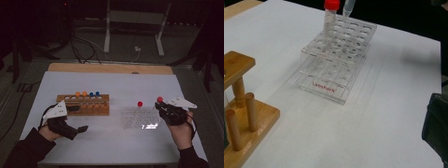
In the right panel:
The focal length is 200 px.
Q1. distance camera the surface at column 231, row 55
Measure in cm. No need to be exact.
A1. 22 centimeters.

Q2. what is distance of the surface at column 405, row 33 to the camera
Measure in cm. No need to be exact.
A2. 56 centimeters.

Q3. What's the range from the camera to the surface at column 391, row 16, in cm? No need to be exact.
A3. 104 centimeters.

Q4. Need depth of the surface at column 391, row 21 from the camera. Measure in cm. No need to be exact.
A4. 106 centimeters.

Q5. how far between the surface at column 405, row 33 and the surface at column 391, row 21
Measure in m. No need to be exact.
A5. 0.53 meters.

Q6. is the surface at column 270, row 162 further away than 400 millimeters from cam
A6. No.

